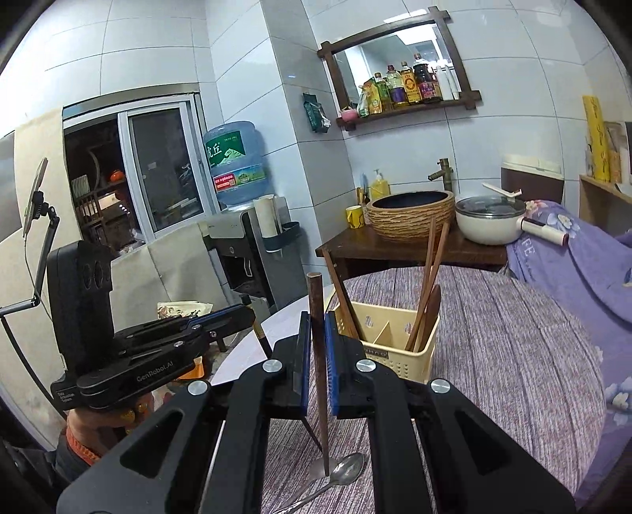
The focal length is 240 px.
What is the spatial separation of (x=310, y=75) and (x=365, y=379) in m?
1.372

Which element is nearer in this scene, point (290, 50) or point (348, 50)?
point (290, 50)

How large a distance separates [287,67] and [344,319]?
1155 millimetres

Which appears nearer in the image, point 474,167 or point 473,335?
point 473,335

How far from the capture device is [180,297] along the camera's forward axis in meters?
1.070

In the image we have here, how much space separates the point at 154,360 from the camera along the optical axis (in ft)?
0.337

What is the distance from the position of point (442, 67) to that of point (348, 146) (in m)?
0.702

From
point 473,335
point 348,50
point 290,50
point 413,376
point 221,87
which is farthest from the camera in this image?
point 221,87

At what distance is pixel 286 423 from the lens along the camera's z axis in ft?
1.041

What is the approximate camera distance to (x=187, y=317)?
0.184 meters

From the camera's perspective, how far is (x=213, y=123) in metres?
1.162

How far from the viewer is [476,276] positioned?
54.9cm

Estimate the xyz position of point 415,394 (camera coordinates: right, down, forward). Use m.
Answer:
(0.034, 0.048, 0.068)

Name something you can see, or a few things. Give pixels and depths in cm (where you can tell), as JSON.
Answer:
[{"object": "metal spoon", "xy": [343, 470]}, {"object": "tablecloth", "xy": [513, 356], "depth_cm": 28.7}, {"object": "utensil holder", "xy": [395, 348]}, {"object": "brown wooden chopstick", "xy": [318, 356], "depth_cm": 11.9}, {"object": "dark chopstick", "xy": [262, 336]}]

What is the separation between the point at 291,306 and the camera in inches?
26.28

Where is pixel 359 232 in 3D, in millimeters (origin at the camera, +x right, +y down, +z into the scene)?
(212, -108, 1163)

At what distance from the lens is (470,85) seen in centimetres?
74.4

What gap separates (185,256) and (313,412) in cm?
103.6
